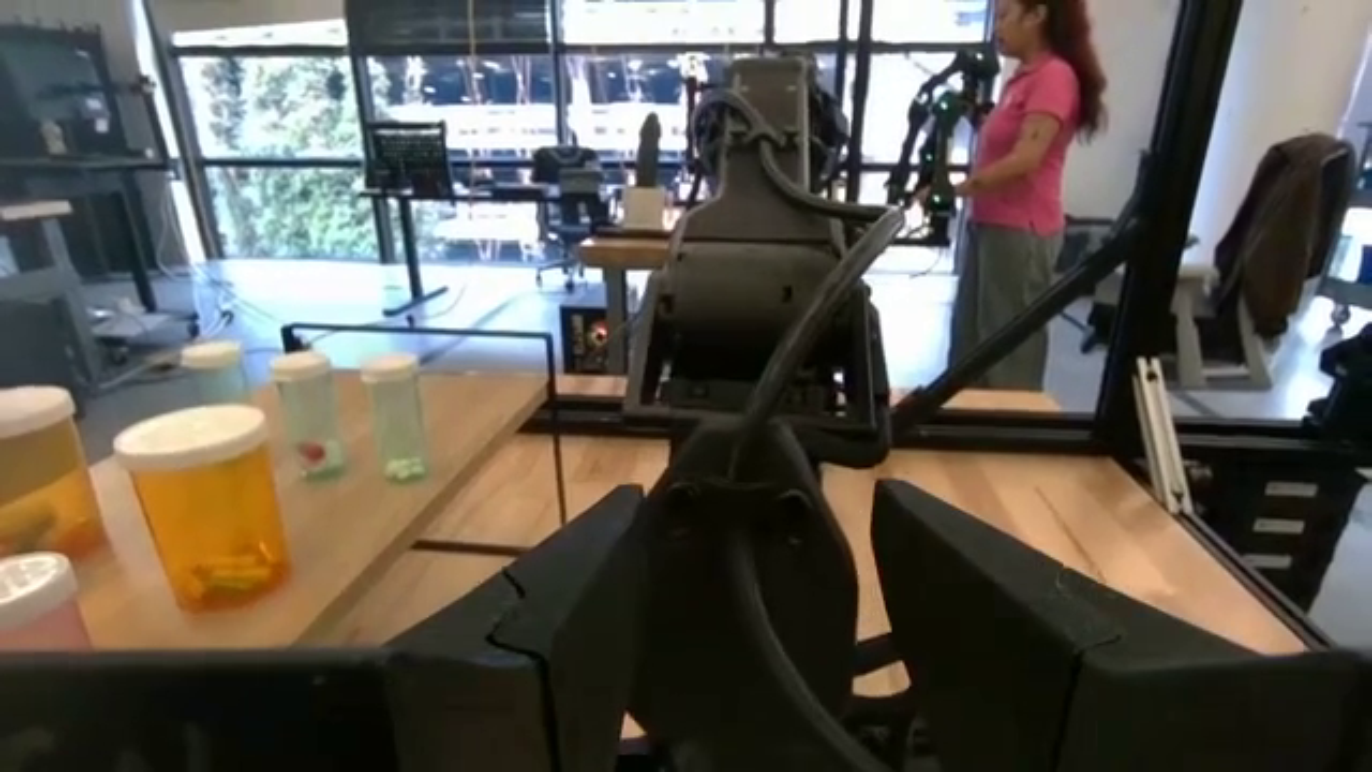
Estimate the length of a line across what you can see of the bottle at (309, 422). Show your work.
Actual size ~ 6.4 cm
Endpoints: (298, 352), (318, 477)
Size in the image = sqrt((318 - 298)**2 + (477 - 352)**2) = 127 px
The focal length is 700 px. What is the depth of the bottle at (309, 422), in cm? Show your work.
Depth = focal length * actual size / size in the image = 700 * 6.4 / 127 = 35.3 cm
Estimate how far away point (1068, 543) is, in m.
0.563
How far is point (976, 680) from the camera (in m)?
0.074
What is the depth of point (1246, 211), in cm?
217.4
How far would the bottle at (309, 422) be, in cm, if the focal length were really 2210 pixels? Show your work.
Depth = focal length * actual size / size in the image = 2210 * 6.4 / 127 = 111.4 cm
